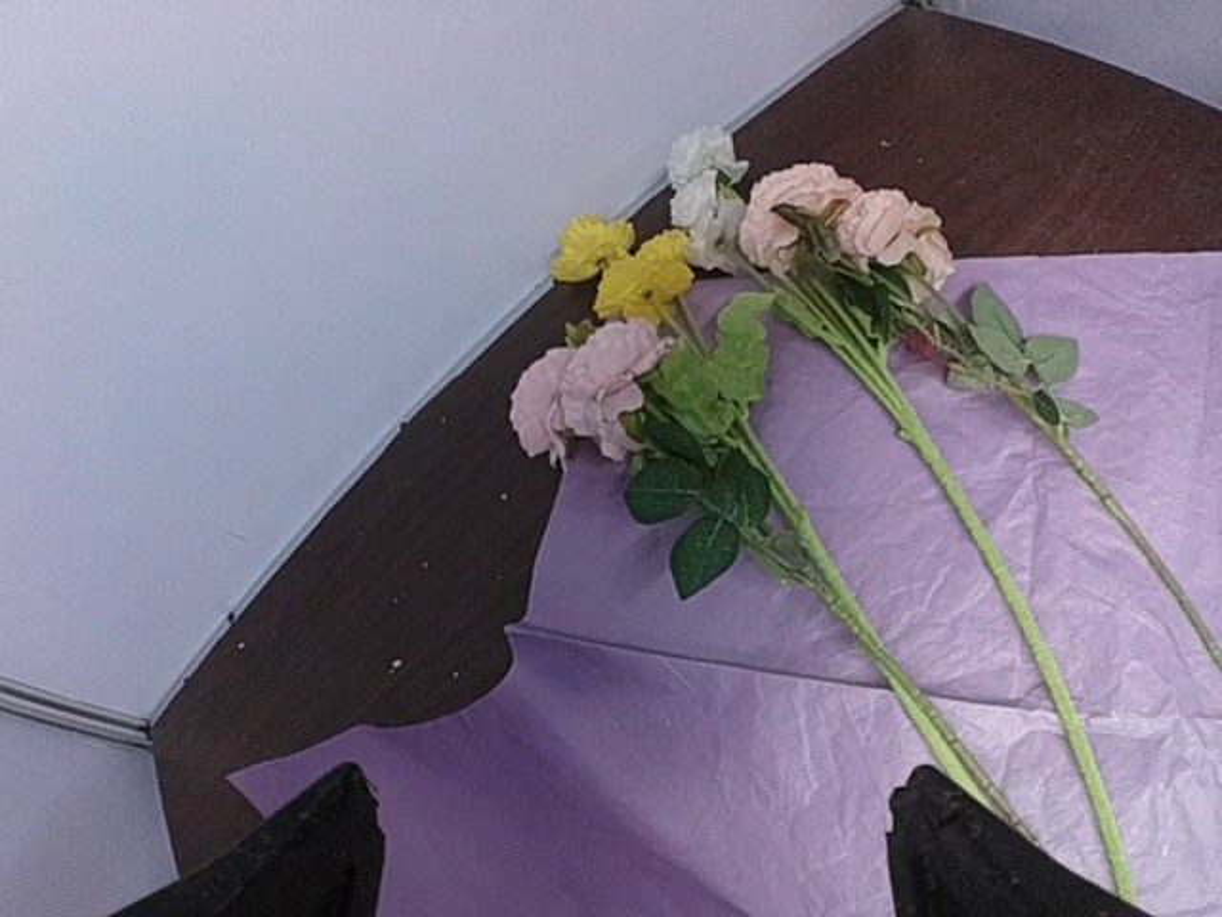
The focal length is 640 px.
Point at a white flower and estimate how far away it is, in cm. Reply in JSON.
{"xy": [701, 151], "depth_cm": 44.1}
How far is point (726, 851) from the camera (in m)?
0.267
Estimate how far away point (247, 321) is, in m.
0.411
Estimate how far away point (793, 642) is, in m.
0.303
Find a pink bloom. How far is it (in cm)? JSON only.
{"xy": [812, 186], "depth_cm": 32.4}
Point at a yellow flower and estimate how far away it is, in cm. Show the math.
Location: (592, 243)
Opposite edges: (592, 216), (592, 276)
Span in the image = 276 − 216 = 60 px
True span ≈ 4.6 cm
Depth = focal length × true span ÷ span in the image = 640 × 4.6 ÷ 60 = 49.1 cm
